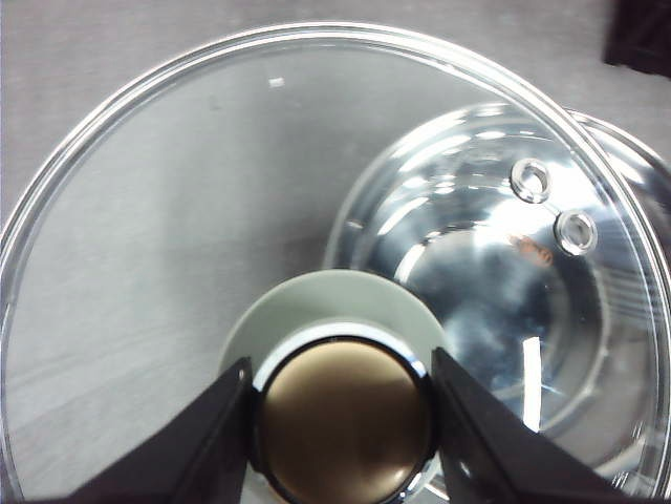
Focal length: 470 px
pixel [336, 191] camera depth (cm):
42.8
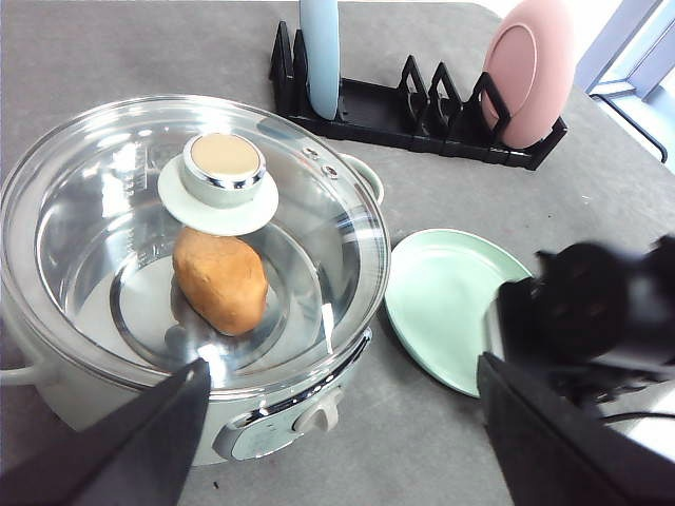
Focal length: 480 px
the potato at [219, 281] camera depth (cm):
33.6
